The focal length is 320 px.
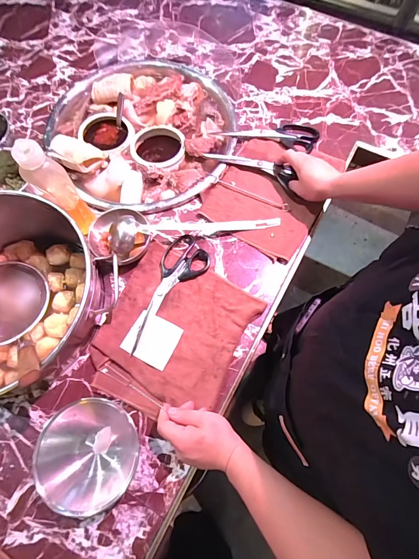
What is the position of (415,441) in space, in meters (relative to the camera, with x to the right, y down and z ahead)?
(0.140, 0.110, 0.217)

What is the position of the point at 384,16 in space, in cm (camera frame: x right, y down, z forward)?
(115.0, -172.2, 208.3)

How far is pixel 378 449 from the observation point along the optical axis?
0.250m

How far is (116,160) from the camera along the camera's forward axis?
0.710 metres

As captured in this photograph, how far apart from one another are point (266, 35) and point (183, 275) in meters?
0.754

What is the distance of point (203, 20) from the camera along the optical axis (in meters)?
0.891

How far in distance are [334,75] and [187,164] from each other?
1.497ft

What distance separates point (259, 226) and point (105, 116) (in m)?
0.459

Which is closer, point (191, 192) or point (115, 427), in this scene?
point (115, 427)

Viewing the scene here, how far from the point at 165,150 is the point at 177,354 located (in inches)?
18.95

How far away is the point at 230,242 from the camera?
645mm

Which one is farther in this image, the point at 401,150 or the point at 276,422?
the point at 401,150

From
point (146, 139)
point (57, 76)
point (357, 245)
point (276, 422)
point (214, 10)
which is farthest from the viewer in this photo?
point (357, 245)

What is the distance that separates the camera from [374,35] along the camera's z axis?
0.860 m

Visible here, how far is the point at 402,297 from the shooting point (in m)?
0.281

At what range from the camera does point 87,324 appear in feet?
1.841

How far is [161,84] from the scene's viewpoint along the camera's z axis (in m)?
0.804

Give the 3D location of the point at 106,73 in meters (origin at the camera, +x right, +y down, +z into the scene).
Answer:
(-0.262, -0.524, 0.809)

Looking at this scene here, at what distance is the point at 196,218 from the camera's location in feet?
2.165

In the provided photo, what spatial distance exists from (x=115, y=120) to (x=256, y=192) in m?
0.398

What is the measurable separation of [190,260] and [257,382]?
86.2cm

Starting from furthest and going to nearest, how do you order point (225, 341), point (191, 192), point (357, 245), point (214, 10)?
1. point (357, 245)
2. point (214, 10)
3. point (191, 192)
4. point (225, 341)

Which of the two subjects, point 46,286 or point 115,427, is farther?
point 46,286
